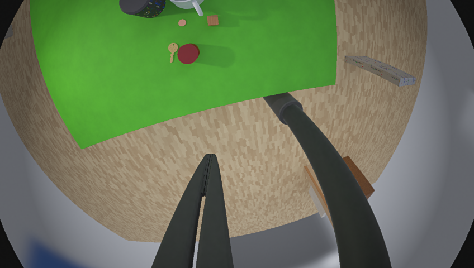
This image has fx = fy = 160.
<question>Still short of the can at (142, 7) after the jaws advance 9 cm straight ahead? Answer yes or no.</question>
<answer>Yes</answer>
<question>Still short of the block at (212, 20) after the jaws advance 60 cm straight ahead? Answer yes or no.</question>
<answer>No</answer>
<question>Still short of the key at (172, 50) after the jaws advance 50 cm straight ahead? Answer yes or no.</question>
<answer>No</answer>
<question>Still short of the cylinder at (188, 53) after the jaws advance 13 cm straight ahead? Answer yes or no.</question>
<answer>Yes</answer>
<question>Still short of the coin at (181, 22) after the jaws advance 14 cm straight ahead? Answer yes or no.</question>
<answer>Yes</answer>
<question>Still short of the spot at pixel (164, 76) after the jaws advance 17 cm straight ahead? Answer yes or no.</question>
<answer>Yes</answer>
